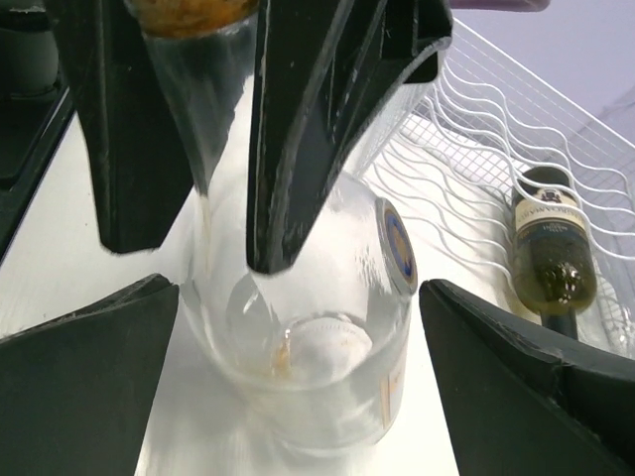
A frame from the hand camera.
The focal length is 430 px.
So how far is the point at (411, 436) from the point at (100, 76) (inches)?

Around 11.6 in, point to point.

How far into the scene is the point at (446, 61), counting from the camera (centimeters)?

Looks like 51.1 cm.

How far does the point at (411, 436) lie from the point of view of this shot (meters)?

Its depth is about 0.303 m.

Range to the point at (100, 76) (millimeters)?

About 99 mm from the camera.

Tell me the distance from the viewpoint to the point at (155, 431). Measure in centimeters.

Estimated at 22.7 cm.

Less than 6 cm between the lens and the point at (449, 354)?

nope

